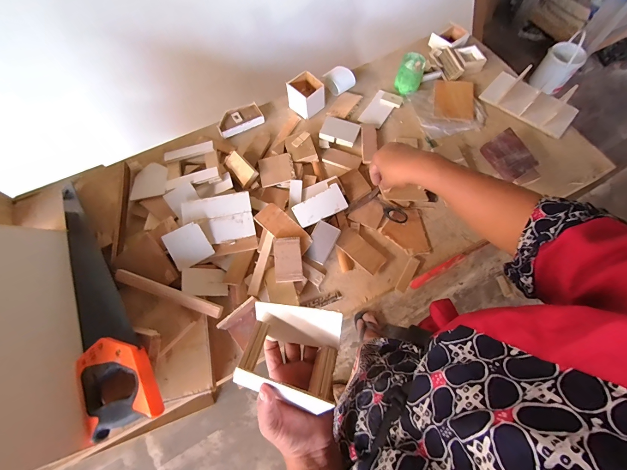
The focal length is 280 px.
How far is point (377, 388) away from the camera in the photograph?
34.8 cm

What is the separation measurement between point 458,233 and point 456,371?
1.231 ft

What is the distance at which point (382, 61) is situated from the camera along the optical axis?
77.6 centimetres

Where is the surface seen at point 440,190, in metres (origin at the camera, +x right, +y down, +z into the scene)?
(0.186, -0.065, 0.413)

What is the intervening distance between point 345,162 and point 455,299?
1.067 metres

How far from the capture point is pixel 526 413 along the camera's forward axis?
0.619 ft

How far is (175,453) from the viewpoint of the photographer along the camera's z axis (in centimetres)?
116.8

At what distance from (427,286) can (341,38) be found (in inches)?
45.06

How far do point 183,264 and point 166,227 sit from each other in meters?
0.085

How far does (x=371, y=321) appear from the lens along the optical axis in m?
1.292

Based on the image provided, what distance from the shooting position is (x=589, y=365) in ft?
0.628

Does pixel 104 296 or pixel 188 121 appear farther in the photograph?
pixel 188 121

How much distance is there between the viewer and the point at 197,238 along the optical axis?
1.702ft

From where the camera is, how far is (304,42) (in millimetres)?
1071

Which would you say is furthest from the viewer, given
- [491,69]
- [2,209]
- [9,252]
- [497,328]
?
[491,69]

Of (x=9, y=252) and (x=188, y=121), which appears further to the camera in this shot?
(x=188, y=121)

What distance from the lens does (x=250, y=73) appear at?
1.088 meters

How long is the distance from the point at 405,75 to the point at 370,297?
0.547 metres

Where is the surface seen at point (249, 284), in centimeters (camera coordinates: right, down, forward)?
(-11.6, 8.9, 50.9)

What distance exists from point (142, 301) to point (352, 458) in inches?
15.55

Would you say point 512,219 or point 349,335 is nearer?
point 512,219

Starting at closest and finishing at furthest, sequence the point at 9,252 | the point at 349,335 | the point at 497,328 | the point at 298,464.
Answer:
the point at 497,328
the point at 298,464
the point at 9,252
the point at 349,335

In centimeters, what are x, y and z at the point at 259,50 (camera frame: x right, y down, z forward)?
(-20.4, -69.9, 106.4)
